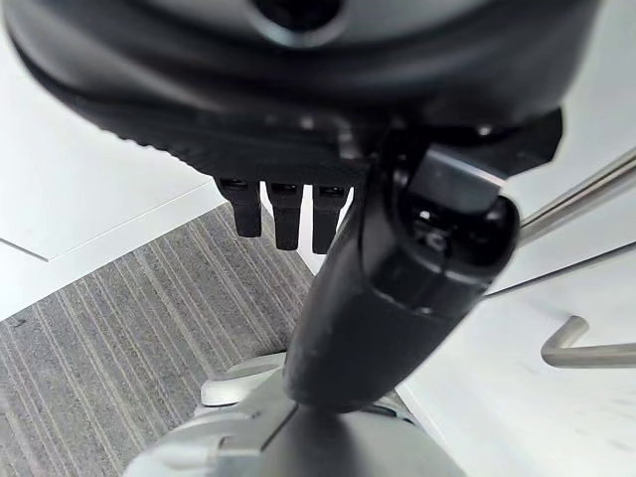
In this photo, of the spot at pixel (531, 197) and the spot at pixel (8, 241), the more distant one is the spot at pixel (8, 241).
The extra depth of the spot at pixel (225, 221) over the spot at pixel (301, 344) is 59.7cm.
Between the spot at pixel (505, 149) and the spot at pixel (164, 208), the lens is nearest to the spot at pixel (505, 149).
Between the spot at pixel (164, 208) and the spot at pixel (505, 149), the distance is 66.5cm.
The 3D distance between the spot at pixel (50, 237) and the spot at pixel (8, 241) comes to 5.1cm.
Relative to the camera, the spot at pixel (50, 237) sits at a depth of 48.4cm.
The straight-line distance between the spot at pixel (301, 344) and the spot at pixel (225, 221) is 64.9cm.
